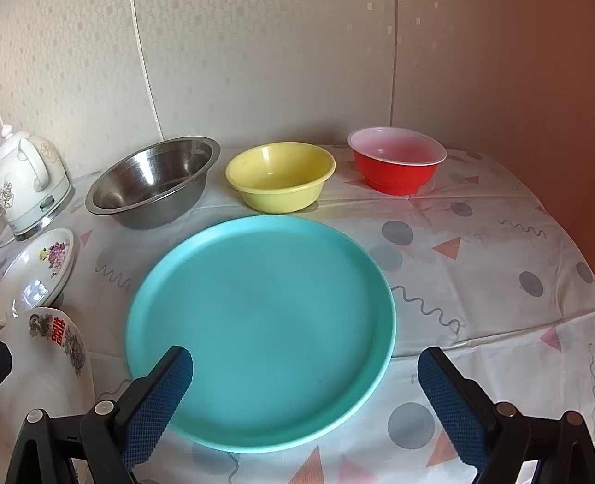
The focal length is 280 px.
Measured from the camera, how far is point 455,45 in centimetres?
33.6

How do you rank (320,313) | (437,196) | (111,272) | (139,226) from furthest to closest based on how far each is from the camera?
(437,196)
(139,226)
(111,272)
(320,313)

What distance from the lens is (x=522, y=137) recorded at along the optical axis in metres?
0.438

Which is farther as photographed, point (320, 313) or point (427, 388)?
point (320, 313)

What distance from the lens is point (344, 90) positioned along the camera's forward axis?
40.6 centimetres

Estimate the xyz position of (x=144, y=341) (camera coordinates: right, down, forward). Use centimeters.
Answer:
(-12.0, 7.4, 18.7)

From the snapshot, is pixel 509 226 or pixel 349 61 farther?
pixel 349 61

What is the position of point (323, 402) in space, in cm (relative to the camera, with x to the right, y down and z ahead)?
(1.6, 9.7, 15.2)

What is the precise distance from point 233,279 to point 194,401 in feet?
0.344

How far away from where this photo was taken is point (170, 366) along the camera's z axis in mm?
85

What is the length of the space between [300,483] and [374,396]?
0.235ft

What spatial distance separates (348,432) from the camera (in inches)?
5.44

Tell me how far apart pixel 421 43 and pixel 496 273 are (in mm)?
374

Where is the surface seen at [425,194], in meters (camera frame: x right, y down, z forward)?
(0.151, -0.058, 0.310)

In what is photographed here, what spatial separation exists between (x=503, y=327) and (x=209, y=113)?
0.478 m

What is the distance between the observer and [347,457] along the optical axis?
12.6 centimetres

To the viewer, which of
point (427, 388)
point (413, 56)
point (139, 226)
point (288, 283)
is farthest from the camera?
point (413, 56)

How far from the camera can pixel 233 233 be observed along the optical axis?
271 mm

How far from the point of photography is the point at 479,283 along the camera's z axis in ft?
0.691

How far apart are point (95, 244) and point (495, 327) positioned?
42.3 cm

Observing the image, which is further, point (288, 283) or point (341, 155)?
point (341, 155)

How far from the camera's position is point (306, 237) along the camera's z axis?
0.262 m

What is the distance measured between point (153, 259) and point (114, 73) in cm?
35.1
